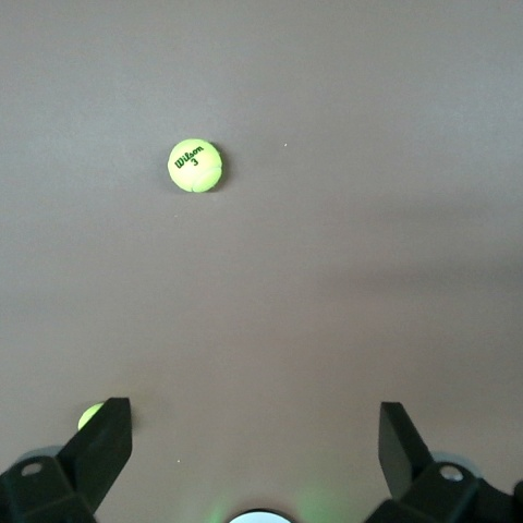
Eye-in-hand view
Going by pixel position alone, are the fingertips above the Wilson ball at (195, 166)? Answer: No.
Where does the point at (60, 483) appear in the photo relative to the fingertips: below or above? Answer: The point at (60, 483) appears below the fingertips in the photo.
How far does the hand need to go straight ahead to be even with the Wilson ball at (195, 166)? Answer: About 373 mm, forward only.
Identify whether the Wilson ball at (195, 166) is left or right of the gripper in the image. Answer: For the Wilson ball at (195, 166), it's left.
